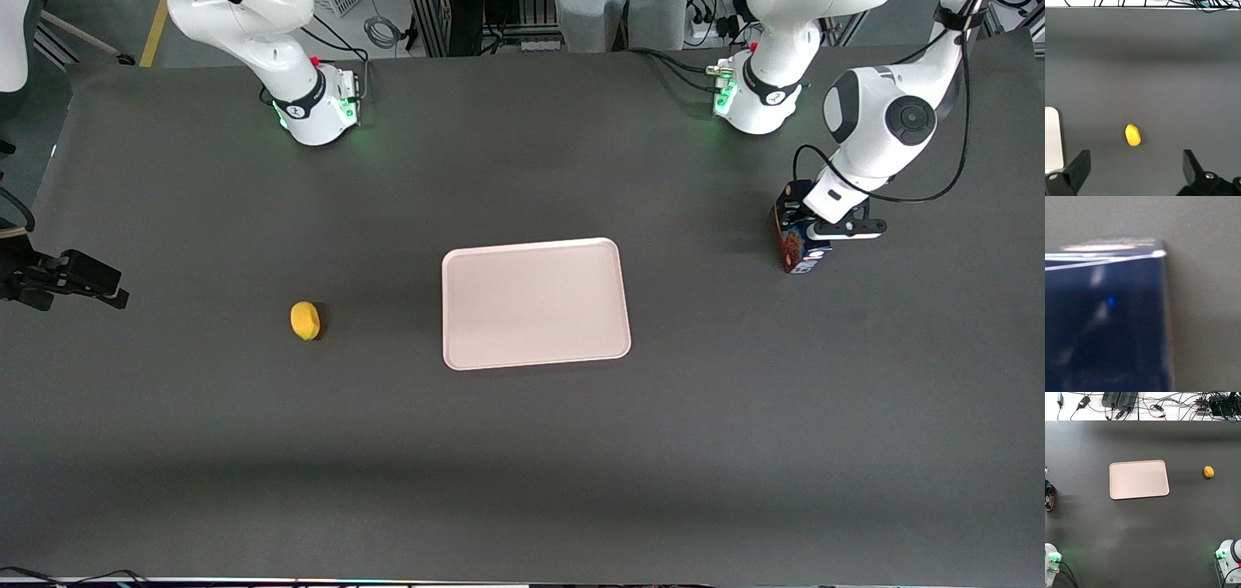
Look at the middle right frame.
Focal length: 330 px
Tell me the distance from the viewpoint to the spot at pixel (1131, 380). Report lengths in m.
Approx. 0.099 m
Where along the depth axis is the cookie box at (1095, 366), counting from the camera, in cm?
Approx. 9.8 cm
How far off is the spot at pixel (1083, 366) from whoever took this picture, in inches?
Approx. 3.9 in
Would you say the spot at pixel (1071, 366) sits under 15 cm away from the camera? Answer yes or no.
Yes
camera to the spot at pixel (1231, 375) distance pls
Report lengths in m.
Approx. 0.218 m
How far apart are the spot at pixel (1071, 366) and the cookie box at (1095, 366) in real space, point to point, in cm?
Approx. 0.7 cm
